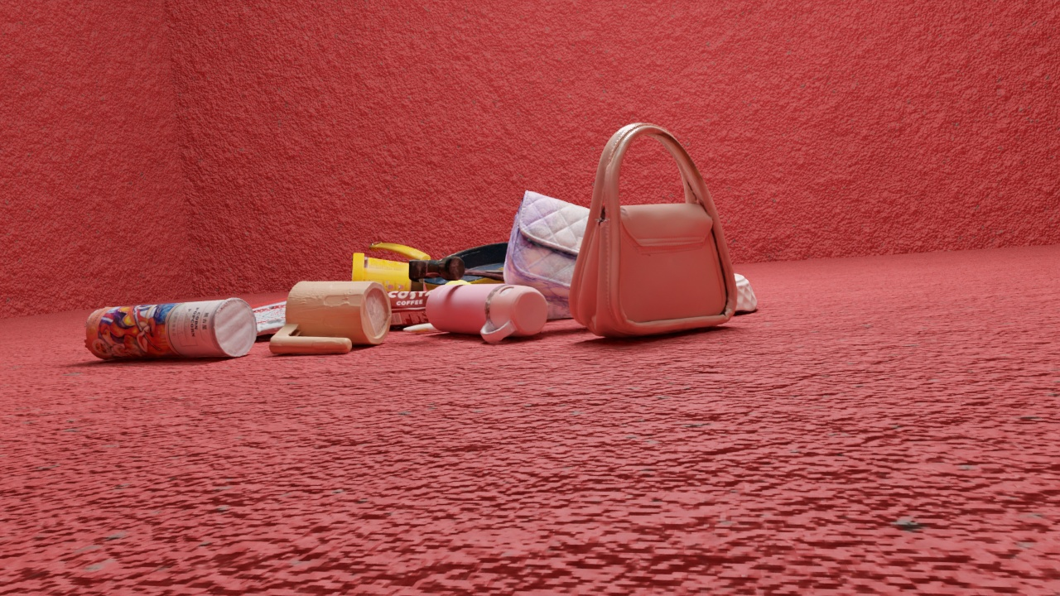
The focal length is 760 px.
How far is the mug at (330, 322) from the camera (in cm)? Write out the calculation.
Opposite edges: (285, 317), (391, 317)
Physical size across the line of sight ≈ 13.0 cm
Size in the image = 391 - 285 = 106 px
Depth = focal length * physical size / size in the image = 760 * 13.0 / 106 = 93.2 cm
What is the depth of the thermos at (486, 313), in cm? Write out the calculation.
Opposite edges: (426, 314), (547, 311)
Physical size across the line of sight ≈ 15.2 cm
Size in the image = sqrt((547 - 426)^2 + (314 - 311)^2) = 121 px
Depth = focal length * physical size / size in the image = 760 * 15.2 / 121 = 95.5 cm
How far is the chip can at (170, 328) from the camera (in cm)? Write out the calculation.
Opposite edges: (86, 329), (256, 327)
Physical size across the line of sight ≈ 21.1 cm
Size in the image = sqrt((256 - 86)^2 + (329 - 327)^2) = 170 px
Depth = focal length * physical size / size in the image = 760 * 21.1 / 170 = 94.3 cm
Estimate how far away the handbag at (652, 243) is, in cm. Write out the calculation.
Opposite edges: (651, 123), (651, 335)
Physical size across the line of sight ≈ 23.5 cm
Size in the image = 335 - 123 = 212 px
Depth = focal length * physical size / size in the image = 760 * 23.5 / 212 = 84.2 cm
